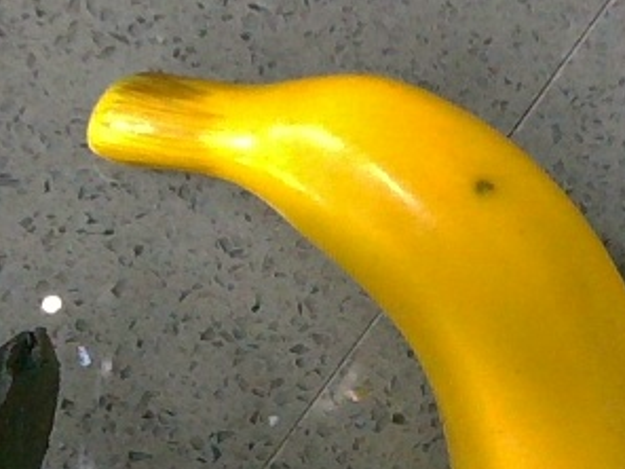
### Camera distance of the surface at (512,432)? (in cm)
13.6

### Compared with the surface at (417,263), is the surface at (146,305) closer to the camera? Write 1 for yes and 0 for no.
0

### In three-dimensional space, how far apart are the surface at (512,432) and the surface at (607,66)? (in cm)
9.3

